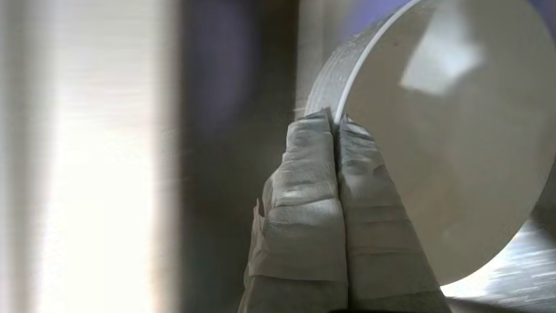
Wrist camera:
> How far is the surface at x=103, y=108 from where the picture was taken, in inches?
13.1 in
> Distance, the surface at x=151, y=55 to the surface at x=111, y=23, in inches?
2.1 in
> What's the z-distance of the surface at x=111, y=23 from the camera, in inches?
12.8 in
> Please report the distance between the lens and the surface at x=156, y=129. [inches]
12.2 in
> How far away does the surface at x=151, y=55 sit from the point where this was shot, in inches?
12.2 in
